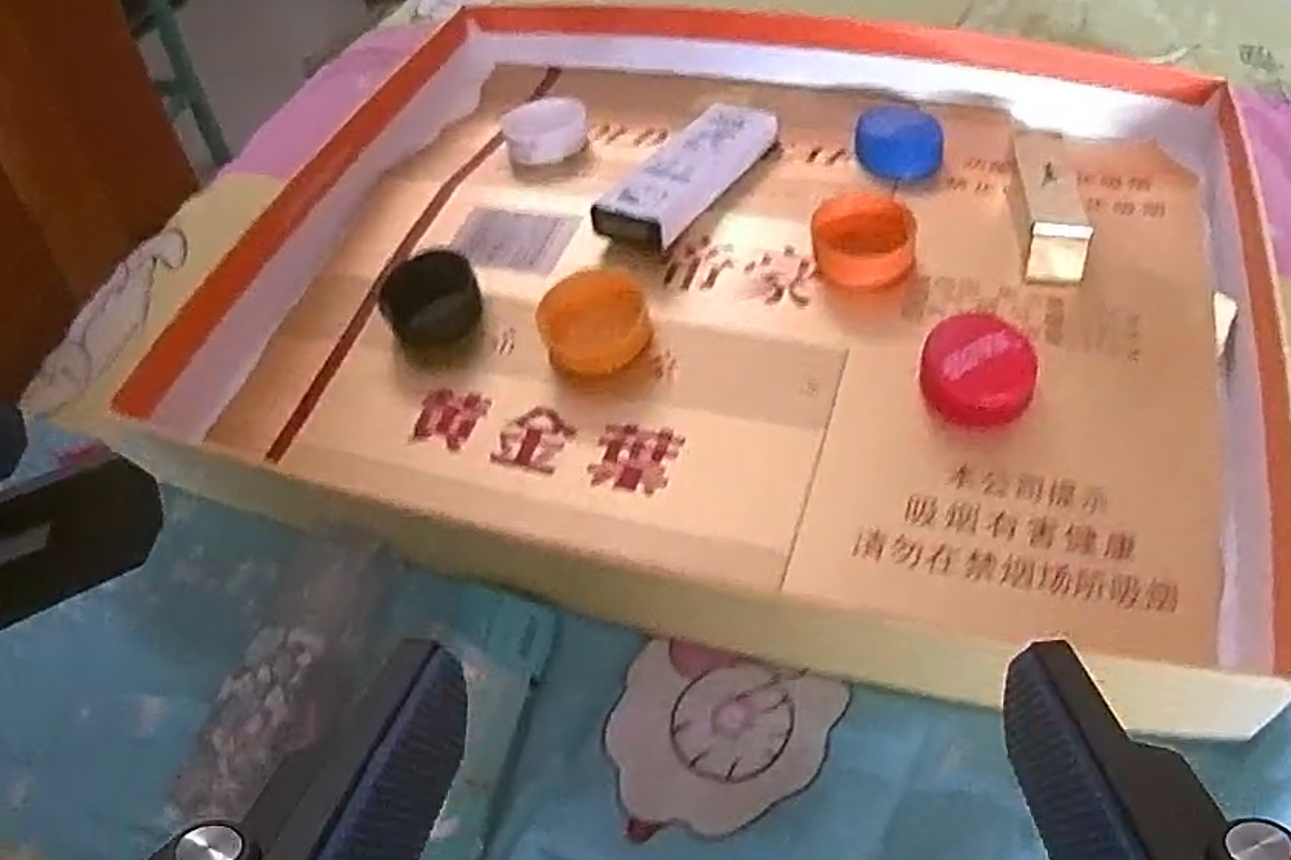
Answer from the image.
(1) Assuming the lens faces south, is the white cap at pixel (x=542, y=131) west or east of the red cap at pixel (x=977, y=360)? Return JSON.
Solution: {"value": "east"}
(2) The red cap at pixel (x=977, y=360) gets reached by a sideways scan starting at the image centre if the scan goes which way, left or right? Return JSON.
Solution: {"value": "right"}
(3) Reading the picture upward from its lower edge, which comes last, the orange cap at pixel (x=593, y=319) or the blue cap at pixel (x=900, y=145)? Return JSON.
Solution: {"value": "the blue cap"}
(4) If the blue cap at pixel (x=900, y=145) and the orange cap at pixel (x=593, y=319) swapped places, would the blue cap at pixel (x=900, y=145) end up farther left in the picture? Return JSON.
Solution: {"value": "yes"}
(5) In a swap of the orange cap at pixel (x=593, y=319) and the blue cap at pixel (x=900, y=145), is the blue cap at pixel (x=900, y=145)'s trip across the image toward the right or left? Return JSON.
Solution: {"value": "left"}
